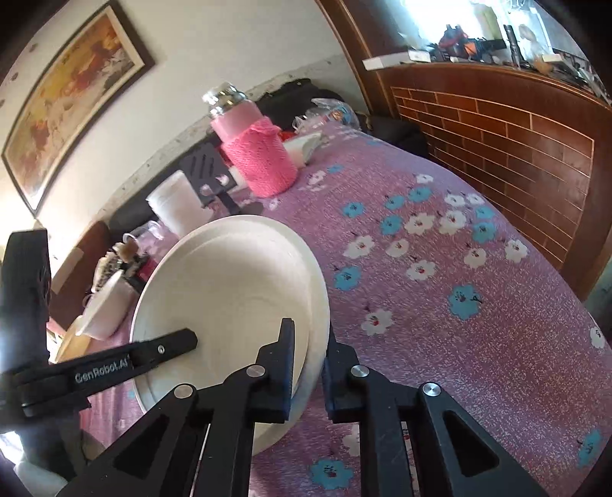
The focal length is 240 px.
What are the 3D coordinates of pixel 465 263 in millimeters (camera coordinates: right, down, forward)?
(119, 0, 142)

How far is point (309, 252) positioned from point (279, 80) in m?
1.675

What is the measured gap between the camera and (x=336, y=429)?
11.3cm

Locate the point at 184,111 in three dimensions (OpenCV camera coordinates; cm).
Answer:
(-81.0, -105.2, 121.6)

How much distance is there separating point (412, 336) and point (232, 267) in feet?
0.463

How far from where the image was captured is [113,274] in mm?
525

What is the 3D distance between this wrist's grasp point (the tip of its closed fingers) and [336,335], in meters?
0.039

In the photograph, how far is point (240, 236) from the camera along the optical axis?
16.8cm

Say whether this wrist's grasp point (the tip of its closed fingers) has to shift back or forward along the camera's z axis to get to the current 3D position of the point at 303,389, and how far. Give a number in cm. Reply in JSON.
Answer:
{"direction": "back", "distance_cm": 4.3}

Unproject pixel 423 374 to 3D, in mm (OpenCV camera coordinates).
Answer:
(70, 64, 112)

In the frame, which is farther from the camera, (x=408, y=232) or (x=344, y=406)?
(x=408, y=232)

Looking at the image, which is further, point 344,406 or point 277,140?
point 277,140

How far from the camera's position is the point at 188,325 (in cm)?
17.4

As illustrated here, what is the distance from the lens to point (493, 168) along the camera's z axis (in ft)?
1.824

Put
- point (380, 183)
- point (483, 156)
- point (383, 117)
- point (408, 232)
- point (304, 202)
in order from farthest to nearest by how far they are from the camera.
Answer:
1. point (383, 117)
2. point (483, 156)
3. point (304, 202)
4. point (380, 183)
5. point (408, 232)

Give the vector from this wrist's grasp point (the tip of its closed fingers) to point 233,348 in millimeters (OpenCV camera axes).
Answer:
(-55, 29, 41)

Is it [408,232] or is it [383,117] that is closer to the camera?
[408,232]

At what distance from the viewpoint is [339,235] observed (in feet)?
0.742

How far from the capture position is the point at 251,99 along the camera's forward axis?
128.4 centimetres

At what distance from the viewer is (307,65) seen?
1.199 metres

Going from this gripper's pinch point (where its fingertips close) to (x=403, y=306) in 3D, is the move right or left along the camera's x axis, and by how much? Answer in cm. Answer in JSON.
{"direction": "right", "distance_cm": 6.8}

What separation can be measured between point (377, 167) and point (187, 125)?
5.230 ft

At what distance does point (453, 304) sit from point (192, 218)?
39.2cm

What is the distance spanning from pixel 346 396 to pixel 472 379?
0.086 meters

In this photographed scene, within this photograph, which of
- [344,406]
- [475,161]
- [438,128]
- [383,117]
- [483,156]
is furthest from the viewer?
[383,117]

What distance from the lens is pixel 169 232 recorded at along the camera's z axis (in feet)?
1.591

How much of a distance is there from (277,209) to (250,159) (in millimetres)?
81
